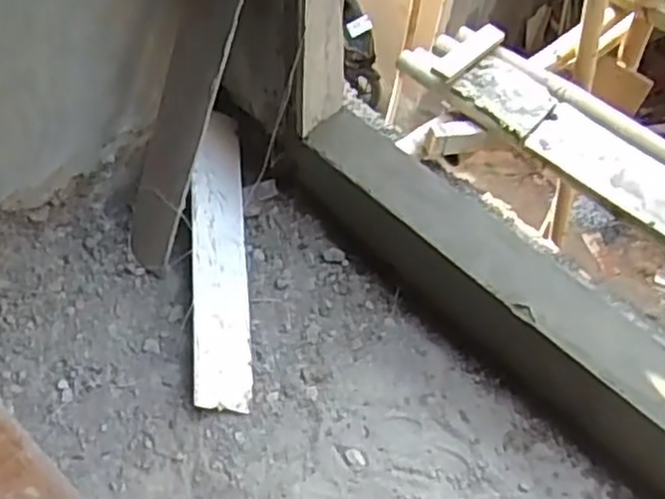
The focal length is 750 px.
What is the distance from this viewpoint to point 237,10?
1195 mm

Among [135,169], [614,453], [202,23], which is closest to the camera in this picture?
[202,23]

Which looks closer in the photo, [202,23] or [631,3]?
[202,23]

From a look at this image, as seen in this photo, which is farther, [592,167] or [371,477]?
[592,167]

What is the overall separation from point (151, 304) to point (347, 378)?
1.343 ft

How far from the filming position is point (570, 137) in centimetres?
157.0

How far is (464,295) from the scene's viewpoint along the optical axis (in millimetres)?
1367

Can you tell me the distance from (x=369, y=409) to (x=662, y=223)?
0.688m

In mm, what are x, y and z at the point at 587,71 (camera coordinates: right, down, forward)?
(611, -426, 1780)

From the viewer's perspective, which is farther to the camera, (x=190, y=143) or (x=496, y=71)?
(x=496, y=71)

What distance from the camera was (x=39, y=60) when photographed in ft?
3.915

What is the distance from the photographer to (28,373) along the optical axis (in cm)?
140.0

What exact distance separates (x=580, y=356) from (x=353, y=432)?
1.455 ft

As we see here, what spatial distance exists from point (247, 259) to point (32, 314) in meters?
0.421

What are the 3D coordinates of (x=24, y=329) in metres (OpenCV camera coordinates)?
(-0.580, 0.151, 1.433)

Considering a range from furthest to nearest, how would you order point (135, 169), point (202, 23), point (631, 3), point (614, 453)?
point (631, 3)
point (135, 169)
point (614, 453)
point (202, 23)

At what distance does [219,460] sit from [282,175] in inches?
22.70

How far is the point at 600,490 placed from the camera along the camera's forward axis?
1361 mm

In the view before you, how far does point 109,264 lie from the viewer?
1.509 meters

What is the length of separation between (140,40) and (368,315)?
0.664 meters

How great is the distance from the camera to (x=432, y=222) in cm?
136.9

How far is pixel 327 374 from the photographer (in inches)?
57.32

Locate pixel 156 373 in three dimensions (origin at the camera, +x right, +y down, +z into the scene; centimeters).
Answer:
(-33.0, 23.3, 141.8)
